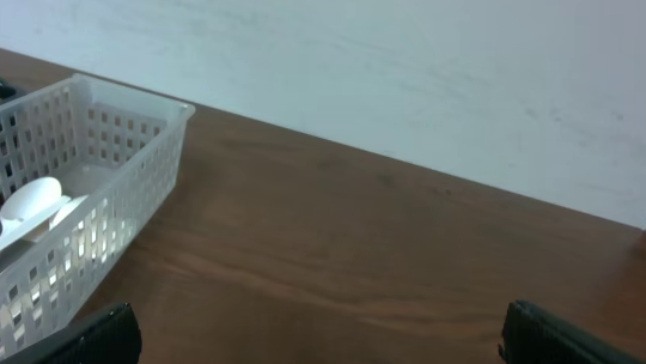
- Between point (438,103) and point (74,41), how far is it? Report lengths in m. Number only.
= 0.542
- Between point (40,207) and point (272,48), which is at greater depth?
= point (272,48)
- the depth at point (438,103)? Report lengths in m. Number only.
= 0.574
